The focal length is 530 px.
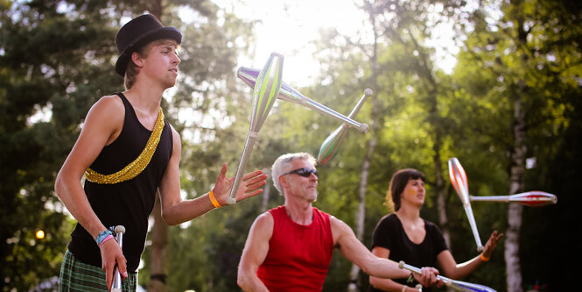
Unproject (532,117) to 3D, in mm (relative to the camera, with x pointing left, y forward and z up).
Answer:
(-5471, 12062, 654)

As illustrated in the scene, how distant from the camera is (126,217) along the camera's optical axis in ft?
7.20

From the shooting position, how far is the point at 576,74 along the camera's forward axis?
11.3m

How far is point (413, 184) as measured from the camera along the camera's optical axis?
5.03 meters

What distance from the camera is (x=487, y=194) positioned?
2005 centimetres

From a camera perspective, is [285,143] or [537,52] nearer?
[537,52]

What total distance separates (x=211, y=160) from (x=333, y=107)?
4.29 metres

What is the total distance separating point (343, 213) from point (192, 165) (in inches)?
351

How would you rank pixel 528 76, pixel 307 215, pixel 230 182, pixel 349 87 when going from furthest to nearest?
pixel 349 87 > pixel 528 76 > pixel 307 215 > pixel 230 182

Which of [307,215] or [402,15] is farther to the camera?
[402,15]

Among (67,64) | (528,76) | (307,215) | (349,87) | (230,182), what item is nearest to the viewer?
(230,182)

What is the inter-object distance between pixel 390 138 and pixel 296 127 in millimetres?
3492

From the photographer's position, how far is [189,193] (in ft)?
93.9

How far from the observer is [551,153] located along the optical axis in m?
15.2

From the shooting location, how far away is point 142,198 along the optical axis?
2262 millimetres

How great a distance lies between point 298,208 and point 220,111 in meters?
10.5

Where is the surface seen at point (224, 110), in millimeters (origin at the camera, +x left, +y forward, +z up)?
(1788, 14320, 941)

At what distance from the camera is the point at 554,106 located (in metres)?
11.5

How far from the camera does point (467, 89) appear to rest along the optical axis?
1544 cm

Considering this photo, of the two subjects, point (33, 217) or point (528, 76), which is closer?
point (528, 76)

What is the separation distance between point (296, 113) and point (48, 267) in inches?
370

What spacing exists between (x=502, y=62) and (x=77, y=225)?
14552mm

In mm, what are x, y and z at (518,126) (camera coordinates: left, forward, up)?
(-5211, 12195, 441)
